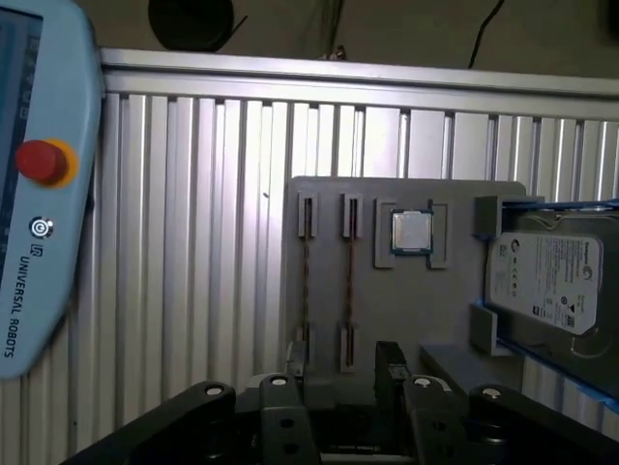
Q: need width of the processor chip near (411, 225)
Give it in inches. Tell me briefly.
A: Roughly 1.3 inches.
